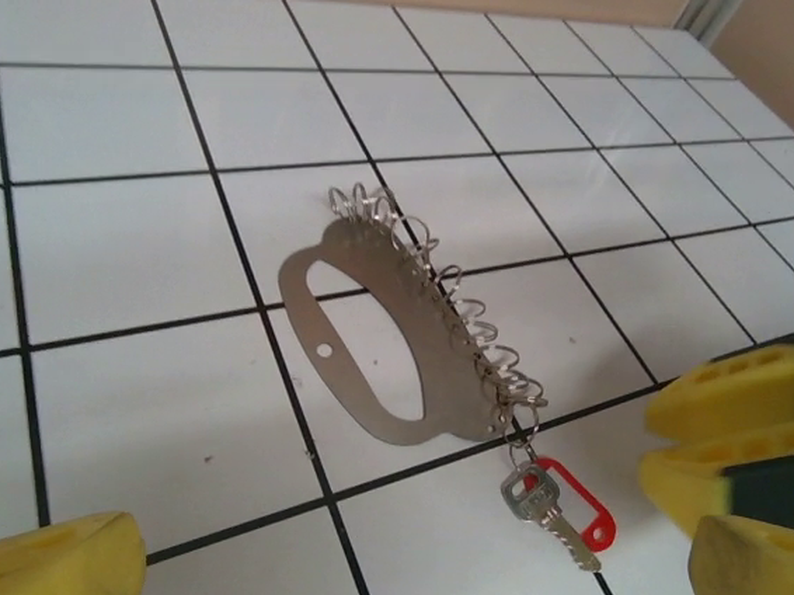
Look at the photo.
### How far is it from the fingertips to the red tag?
7.4 inches

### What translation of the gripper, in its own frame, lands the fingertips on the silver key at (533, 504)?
Right by 2.2 inches / down by 4.2 inches / forward by 4.9 inches

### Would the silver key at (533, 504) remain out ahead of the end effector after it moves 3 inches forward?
Yes

